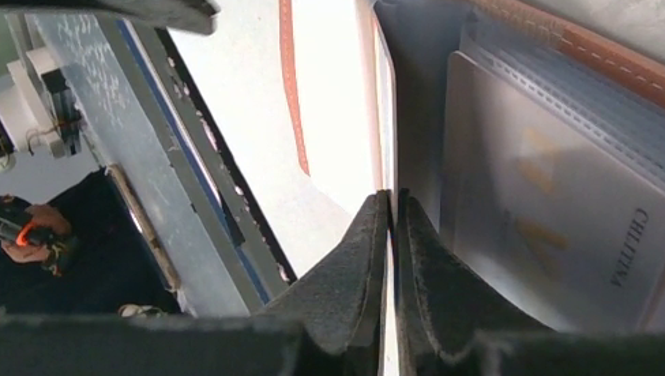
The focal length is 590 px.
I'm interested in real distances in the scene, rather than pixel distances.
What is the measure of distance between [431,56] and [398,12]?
0.013m

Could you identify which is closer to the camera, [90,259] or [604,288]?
[604,288]

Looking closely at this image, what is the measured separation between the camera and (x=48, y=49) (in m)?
0.832

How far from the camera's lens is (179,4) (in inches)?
5.77

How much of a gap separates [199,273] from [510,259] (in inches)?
18.78

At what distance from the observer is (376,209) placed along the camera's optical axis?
13.0 cm

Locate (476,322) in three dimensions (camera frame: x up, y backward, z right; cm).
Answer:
(-1.7, -7.4, 1.8)

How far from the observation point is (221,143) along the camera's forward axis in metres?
0.331

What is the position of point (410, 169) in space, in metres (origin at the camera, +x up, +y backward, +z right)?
(0.004, -0.141, 0.019)

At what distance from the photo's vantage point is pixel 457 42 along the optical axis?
119 millimetres

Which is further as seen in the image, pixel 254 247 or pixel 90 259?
pixel 90 259

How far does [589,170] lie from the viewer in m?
0.093

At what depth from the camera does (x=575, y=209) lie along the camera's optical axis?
0.099 metres

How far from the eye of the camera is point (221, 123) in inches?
12.33

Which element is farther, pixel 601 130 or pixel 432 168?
pixel 432 168

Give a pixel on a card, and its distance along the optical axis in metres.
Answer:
(383, 120), 0.140 metres

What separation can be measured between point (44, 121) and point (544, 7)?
104.3 centimetres

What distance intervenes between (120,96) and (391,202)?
16.36 inches
